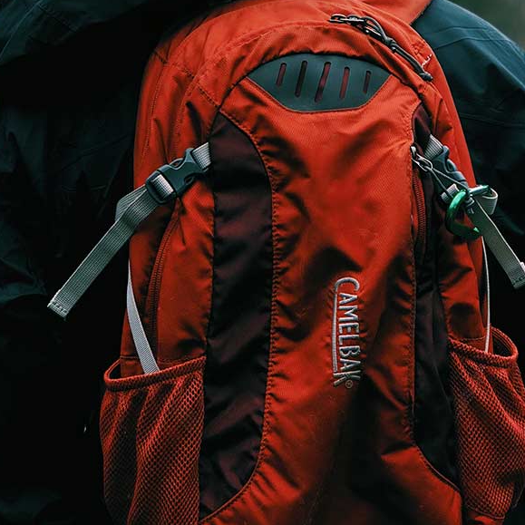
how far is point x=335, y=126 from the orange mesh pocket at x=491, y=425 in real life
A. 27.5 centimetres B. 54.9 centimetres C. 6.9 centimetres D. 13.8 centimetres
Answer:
A.
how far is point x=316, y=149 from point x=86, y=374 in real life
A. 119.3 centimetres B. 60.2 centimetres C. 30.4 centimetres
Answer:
C.
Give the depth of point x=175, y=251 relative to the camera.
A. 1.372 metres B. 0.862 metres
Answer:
A.
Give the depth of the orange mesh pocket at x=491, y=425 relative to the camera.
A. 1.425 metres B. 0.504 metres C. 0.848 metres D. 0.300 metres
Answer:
A.
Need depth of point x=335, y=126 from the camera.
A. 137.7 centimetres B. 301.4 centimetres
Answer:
A.
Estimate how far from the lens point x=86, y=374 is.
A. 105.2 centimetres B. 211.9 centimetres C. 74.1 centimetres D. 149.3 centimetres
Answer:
D.
